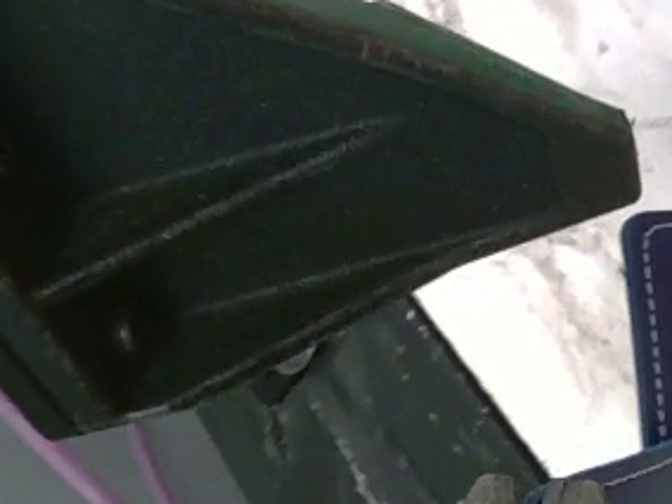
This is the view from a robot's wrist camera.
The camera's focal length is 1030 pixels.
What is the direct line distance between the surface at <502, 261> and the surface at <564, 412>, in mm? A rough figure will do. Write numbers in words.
Fifty-two millimetres.
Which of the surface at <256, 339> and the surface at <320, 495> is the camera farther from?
The surface at <320, 495>.
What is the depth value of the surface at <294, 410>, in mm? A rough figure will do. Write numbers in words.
Four hundred six millimetres.
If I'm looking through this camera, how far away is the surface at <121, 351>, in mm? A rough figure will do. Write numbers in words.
One hundred forty-three millimetres.
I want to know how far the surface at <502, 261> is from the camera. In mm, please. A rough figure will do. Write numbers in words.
Three hundred twenty-six millimetres.
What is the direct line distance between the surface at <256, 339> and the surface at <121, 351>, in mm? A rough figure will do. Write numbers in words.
Seventeen millimetres.
